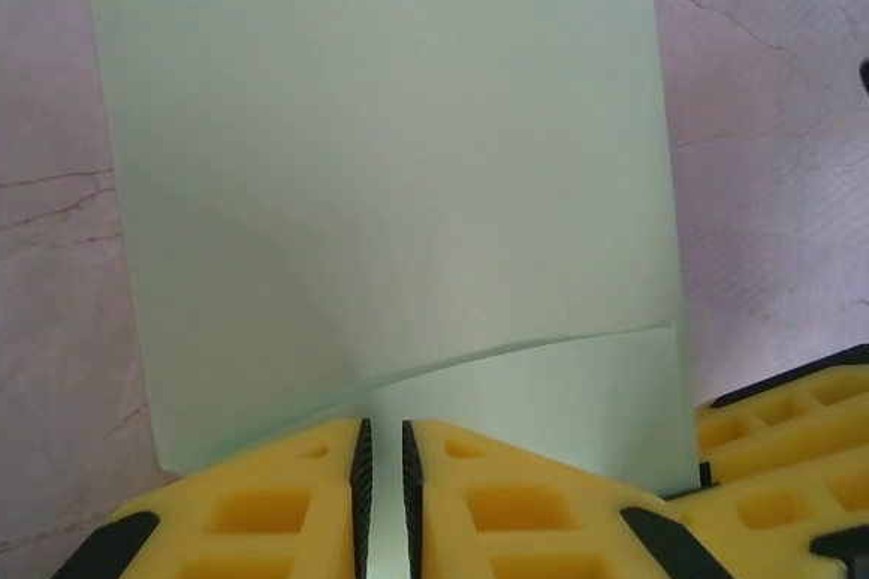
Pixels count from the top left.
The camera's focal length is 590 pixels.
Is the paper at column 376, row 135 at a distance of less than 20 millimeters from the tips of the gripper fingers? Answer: no
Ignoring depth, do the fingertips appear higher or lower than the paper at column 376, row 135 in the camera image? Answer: lower
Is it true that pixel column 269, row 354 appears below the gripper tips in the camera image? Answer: no
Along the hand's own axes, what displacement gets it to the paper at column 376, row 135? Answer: left: 2 millimeters; up: 44 millimeters; forward: 23 millimeters
